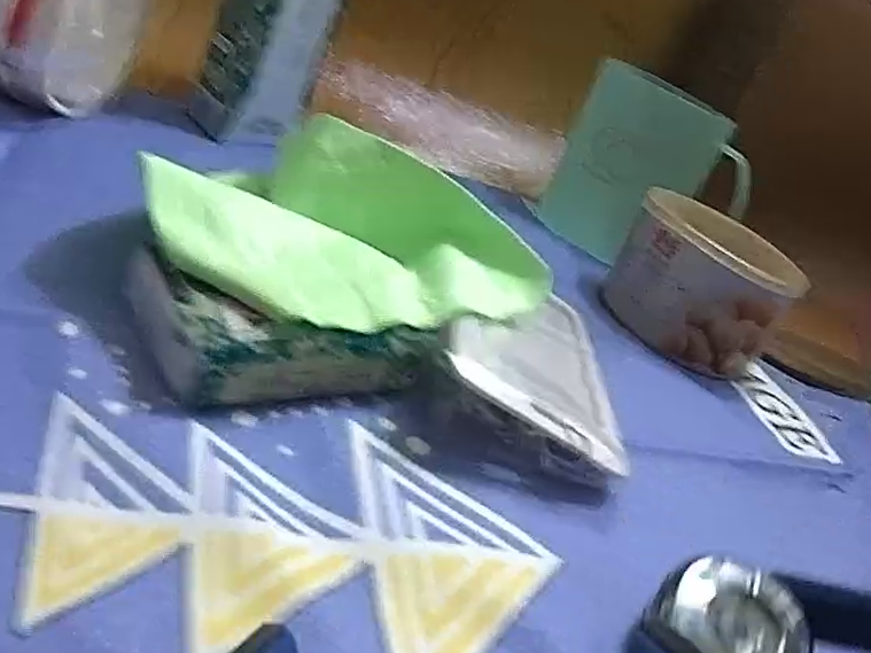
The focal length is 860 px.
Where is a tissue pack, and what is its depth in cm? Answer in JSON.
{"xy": [271, 343], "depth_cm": 21.8}
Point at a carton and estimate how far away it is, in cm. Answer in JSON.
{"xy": [284, 8], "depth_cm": 34.1}
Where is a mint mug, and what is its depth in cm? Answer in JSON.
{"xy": [639, 158], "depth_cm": 42.1}
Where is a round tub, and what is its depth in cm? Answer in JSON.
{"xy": [704, 284], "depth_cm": 35.0}
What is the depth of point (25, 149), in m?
0.286
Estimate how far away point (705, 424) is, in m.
0.331
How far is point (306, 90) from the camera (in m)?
0.381
